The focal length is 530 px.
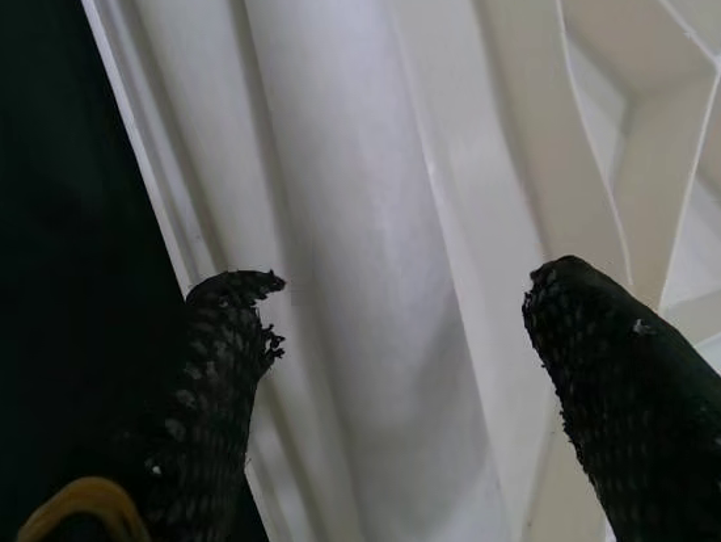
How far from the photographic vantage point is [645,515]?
66mm

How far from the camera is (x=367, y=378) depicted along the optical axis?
0.348 ft

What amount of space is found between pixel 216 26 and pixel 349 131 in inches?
1.65

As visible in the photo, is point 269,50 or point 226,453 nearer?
point 226,453

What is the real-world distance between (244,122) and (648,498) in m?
0.099

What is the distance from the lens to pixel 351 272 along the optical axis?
0.332 feet

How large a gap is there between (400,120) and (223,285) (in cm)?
4.6

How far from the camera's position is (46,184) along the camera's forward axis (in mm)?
140

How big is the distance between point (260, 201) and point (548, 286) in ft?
0.204

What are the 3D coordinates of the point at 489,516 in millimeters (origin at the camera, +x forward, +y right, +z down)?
(117, 28, 53)

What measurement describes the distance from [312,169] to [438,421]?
0.055m

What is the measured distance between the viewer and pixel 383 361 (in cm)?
10.4

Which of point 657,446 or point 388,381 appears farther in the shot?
point 388,381

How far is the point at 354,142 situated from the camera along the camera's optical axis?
0.100 m

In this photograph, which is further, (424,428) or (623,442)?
(424,428)

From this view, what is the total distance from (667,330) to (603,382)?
0.011m

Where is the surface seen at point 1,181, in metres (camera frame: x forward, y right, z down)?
(0.140, -0.095, -0.024)

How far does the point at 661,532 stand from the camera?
2.46 inches

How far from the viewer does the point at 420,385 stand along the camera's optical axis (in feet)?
0.342

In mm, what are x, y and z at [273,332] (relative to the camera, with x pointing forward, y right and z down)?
(106, -17, 12)

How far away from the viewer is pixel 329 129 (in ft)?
0.330
